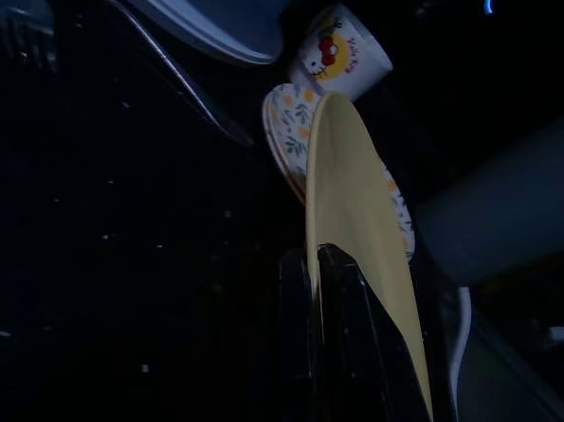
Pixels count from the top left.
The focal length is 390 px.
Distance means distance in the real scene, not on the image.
Q1. Pixel column 478, row 309 is how far from pixel column 368, row 63? Tell me briefly.
A1. Somewhere around 32.1 centimeters.

Q2. please estimate depth for pixel column 161, row 119
Tell me briefly.
A2. Around 23.4 centimeters.

Q3. From this vantage point, how far off is pixel column 478, row 309? Tell me briefly.
A3. 46.8 centimeters from the camera.

